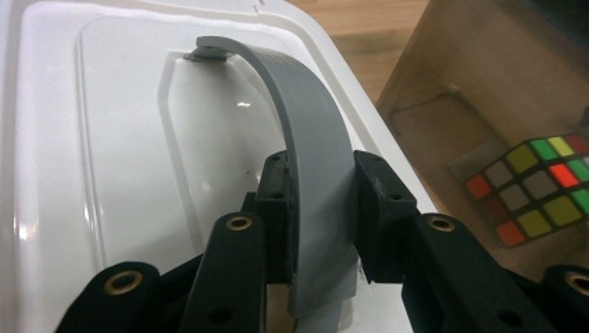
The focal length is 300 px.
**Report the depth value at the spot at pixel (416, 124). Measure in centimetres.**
roughly 26.8 cm

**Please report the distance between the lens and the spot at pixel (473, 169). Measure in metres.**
roughly 0.252 m

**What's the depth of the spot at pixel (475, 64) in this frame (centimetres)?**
roughly 30.7 cm

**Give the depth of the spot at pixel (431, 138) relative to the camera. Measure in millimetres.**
roughly 263 mm

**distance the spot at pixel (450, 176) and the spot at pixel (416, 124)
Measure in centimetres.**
roughly 5.5 cm

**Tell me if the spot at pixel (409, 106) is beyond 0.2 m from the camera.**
yes

